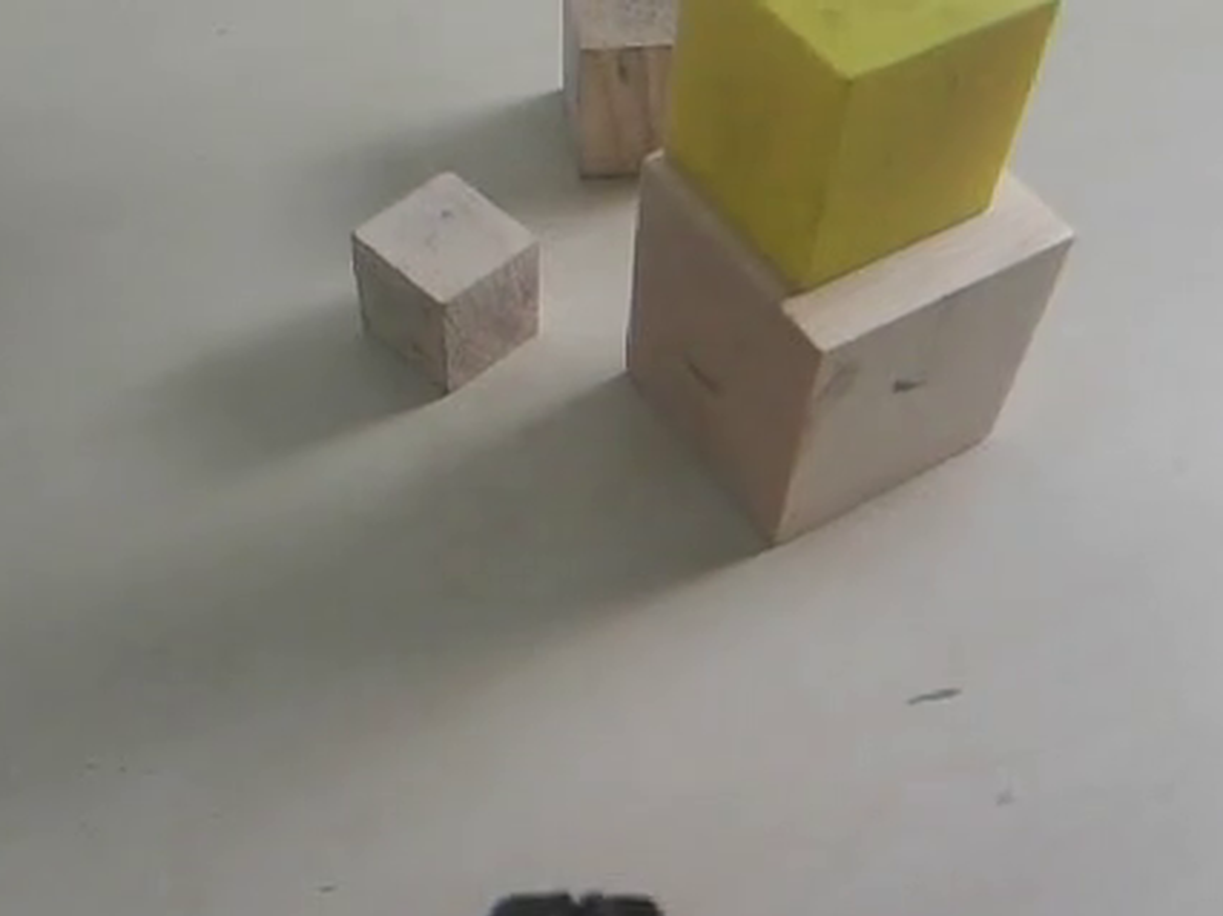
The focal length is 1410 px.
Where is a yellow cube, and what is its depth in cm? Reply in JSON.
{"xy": [845, 127], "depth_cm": 30.5}
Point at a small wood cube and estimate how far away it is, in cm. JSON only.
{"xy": [449, 271], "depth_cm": 40.5}
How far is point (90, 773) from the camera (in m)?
0.36
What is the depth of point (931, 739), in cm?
37.0
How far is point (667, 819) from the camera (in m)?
0.36
